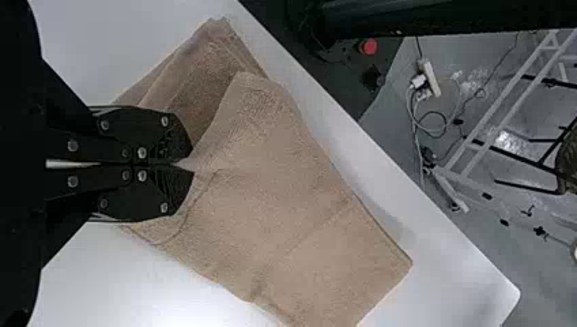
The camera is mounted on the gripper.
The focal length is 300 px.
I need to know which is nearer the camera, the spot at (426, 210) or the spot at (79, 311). the spot at (79, 311)
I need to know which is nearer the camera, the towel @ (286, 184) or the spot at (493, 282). the towel @ (286, 184)
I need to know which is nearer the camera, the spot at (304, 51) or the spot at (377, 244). the spot at (377, 244)
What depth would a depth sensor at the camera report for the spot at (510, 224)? 1.396 m
